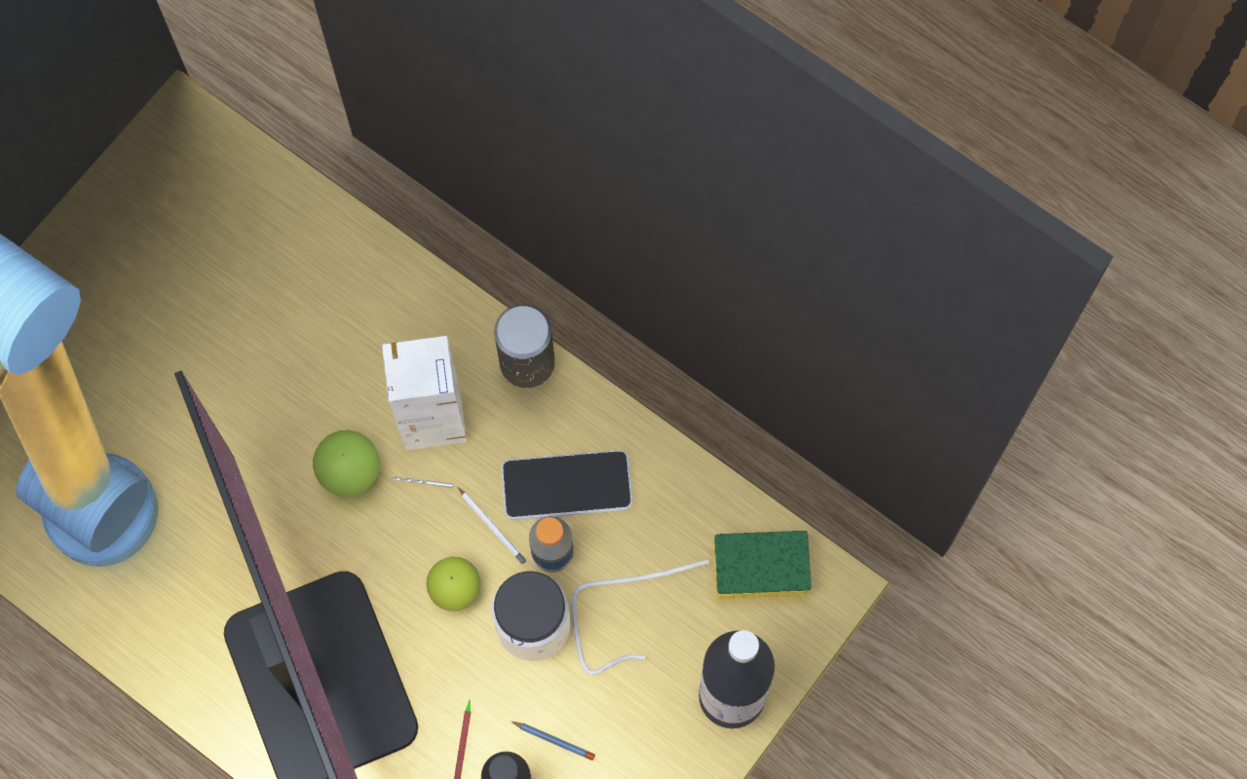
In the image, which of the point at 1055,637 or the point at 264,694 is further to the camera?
the point at 1055,637

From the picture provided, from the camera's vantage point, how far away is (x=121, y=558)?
268.2 cm

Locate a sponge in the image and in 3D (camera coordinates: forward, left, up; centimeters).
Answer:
[762, 565], at (265.9, -15.9, -20.1)

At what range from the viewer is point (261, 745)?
8.643ft

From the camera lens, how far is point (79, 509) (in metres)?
2.563

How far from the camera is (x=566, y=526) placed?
262.9 centimetres

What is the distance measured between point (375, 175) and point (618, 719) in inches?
48.40

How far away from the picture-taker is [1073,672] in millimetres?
3343

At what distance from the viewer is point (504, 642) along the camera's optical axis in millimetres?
2615

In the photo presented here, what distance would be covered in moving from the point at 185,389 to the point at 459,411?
0.391m

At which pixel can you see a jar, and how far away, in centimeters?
(531, 615), 256.6 centimeters

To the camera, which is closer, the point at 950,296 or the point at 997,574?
the point at 950,296

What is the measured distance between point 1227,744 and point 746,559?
1.018 meters

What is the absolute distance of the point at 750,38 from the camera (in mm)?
2325

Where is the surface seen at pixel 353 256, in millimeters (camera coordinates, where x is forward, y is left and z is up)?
(2810, 327, 161)

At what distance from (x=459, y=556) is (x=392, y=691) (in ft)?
0.577

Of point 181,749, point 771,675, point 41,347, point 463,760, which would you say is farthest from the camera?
point 181,749

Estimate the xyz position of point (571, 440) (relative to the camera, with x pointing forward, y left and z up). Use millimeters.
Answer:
(2740, 61, -60)

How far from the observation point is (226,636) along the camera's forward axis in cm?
266.2
